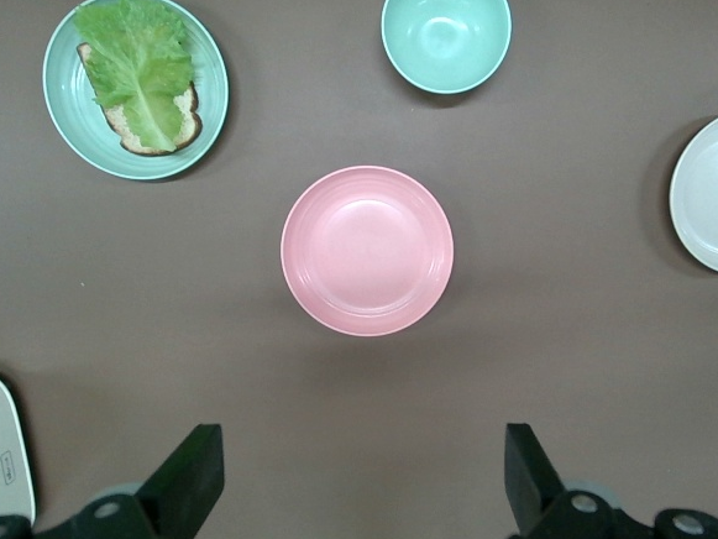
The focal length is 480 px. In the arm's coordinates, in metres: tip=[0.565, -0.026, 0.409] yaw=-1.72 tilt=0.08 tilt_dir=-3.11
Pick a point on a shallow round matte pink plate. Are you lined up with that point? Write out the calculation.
Shallow round matte pink plate: at (368, 235)
Spot straight below the gripper: (382, 249)
Offset right in the image ≈ -0.015 m
Offset up in the image ≈ 0.017 m
Image right, in the arm's axes = (cos(yaw), sin(yaw)) = (cos(-1.72), sin(-1.72)) = (-0.149, -0.989)
Image up, in the arm's axes = (-sin(yaw), cos(yaw)) = (0.989, -0.149)
Move = offset right · image right + offset up · image up = -0.015 · (-0.149, -0.989) + 0.017 · (0.989, -0.149) = (0.019, 0.012) m
New position = tip + move = (0.565, -0.026) + (0.019, 0.012) = (0.584, -0.014) m
Length of the move = √(0.019² + 0.012²) = 0.022 m
Lined up (within 0.02 m)? 0.022 ≥ 0.02, so no
